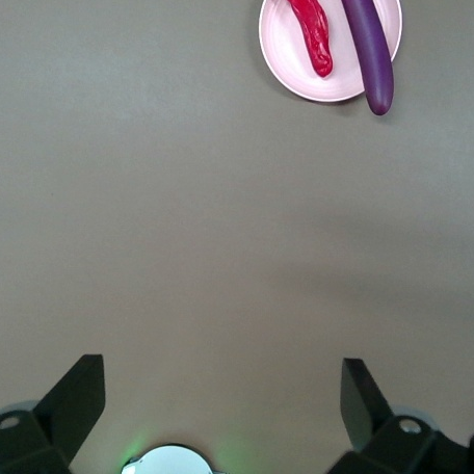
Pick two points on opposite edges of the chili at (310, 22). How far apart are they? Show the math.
True span: about 3.5 cm
Opposite edges: (301, 27), (325, 17)
Span in pixels = sqrt((325 - 301)^2 + (27 - 17)^2) = 26 px
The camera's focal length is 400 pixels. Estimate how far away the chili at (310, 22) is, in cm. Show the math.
Depth = focal length * true span / span in pixels = 400 * 3.5 / 26 = 53.8 cm
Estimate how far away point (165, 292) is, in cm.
66.4
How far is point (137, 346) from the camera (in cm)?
68.3
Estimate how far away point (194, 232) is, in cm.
64.3
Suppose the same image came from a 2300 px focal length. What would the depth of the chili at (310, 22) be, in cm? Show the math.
Depth = focal length * true span / span in pixels = 2300 * 3.5 / 26 = 309.6 cm
